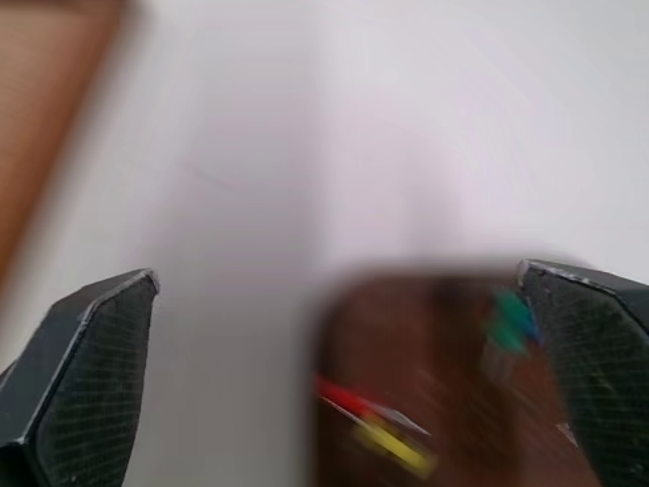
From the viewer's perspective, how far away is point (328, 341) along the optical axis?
0.143 meters

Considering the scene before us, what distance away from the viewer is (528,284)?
10.4 centimetres

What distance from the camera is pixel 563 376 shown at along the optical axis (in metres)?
0.092

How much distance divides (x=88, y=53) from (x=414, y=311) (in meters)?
0.164

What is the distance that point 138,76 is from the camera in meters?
0.199

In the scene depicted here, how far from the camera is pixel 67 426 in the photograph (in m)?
0.060

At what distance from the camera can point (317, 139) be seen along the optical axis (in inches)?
7.38

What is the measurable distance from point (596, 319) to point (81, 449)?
0.247 ft

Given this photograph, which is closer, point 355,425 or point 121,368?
point 121,368

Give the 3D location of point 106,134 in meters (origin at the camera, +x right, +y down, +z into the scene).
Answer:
(-0.078, -0.039, 0.184)

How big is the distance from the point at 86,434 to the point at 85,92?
16.5cm

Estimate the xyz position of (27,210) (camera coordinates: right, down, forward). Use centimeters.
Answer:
(-9.7, -1.1, 16.4)

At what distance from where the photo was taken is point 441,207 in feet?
0.563

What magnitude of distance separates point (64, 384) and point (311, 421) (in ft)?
0.266

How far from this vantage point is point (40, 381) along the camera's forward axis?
2.31 inches

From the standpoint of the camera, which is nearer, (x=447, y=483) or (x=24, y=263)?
(x=447, y=483)

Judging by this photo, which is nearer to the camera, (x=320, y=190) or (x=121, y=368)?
(x=121, y=368)

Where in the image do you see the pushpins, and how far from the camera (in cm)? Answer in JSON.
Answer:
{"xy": [376, 418], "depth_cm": 12.9}
